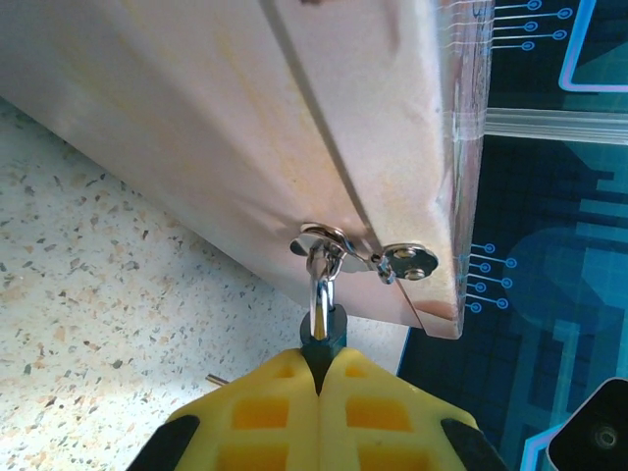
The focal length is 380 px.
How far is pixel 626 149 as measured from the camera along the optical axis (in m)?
0.66

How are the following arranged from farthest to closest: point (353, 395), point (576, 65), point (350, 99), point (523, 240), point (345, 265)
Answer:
point (523, 240), point (576, 65), point (345, 265), point (353, 395), point (350, 99)

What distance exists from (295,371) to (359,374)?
13 millimetres

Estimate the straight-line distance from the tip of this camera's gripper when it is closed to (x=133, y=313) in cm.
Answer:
8.3

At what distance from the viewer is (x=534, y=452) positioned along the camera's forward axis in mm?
566

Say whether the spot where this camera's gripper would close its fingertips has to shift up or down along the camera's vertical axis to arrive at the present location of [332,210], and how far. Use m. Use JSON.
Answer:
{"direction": "up", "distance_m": 0.039}

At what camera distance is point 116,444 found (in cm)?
14.4

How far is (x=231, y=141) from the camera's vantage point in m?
0.07

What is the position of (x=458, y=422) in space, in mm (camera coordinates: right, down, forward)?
(23, 30, 61)

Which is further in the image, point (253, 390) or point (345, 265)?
point (345, 265)

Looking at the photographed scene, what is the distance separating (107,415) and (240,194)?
4.27 inches

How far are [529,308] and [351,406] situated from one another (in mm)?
671

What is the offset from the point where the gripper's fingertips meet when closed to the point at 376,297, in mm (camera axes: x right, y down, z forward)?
(22, -11, 49)

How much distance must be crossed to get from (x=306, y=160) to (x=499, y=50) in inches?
26.94

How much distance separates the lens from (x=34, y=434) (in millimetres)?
116

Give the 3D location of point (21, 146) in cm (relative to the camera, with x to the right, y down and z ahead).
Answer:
(-7.6, -2.3, 9.8)

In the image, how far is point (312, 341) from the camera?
8.6 cm

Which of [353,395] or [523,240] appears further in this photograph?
[523,240]

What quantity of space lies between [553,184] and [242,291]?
0.68 meters

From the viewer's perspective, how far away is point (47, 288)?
0.11 meters

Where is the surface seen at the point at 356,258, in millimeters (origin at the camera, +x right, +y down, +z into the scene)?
(11, 6, 95)

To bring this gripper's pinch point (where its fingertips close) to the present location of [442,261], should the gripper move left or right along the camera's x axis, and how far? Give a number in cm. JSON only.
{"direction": "right", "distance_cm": 2.9}

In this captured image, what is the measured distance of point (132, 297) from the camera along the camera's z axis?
13.8 centimetres

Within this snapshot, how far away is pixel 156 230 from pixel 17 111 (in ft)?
0.19

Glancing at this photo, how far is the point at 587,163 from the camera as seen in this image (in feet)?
2.20

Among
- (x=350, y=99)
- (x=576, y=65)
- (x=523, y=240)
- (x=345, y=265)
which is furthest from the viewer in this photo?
(x=523, y=240)

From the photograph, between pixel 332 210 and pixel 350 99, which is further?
pixel 332 210
